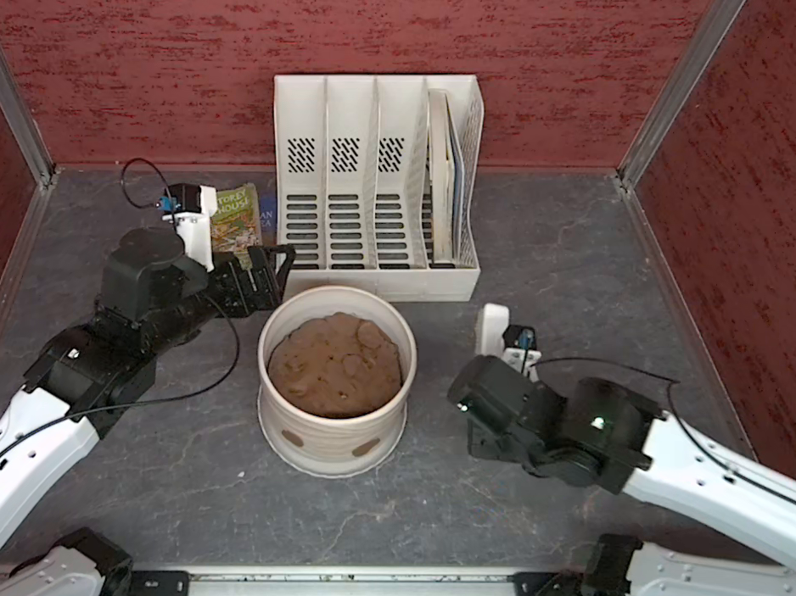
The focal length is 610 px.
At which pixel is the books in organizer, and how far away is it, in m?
(446, 169), 0.918 m
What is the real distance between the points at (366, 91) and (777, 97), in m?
0.598
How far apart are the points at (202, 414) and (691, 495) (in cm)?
64.1
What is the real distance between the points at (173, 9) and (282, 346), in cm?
56.5
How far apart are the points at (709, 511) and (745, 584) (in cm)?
15.6
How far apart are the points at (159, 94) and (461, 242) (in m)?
0.605
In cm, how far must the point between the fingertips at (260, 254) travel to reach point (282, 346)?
20.9
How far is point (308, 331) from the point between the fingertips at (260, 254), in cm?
21.4
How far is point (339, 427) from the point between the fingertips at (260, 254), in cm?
22.8
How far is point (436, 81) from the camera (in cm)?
100.3
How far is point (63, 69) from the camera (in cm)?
109.5
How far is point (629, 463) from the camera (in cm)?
48.1
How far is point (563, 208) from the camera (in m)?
1.185
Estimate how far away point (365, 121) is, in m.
1.049
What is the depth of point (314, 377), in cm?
82.9
